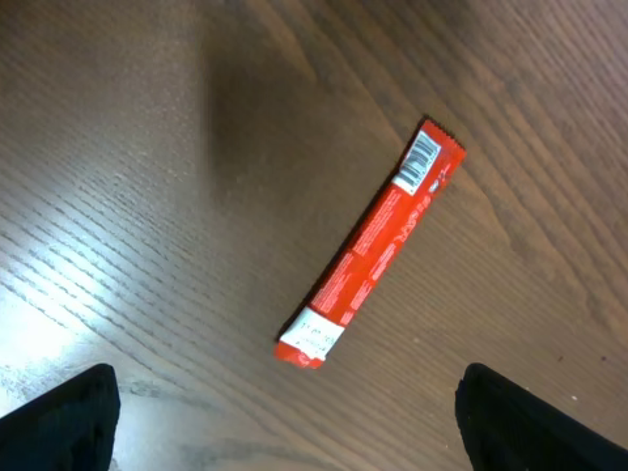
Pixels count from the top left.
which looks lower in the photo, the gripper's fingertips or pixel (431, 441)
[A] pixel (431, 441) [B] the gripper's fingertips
A
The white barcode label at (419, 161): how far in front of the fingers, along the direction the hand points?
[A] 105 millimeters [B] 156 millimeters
B
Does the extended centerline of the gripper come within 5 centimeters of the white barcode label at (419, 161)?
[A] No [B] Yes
A
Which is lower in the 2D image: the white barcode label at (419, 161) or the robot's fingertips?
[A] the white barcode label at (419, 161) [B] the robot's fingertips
B
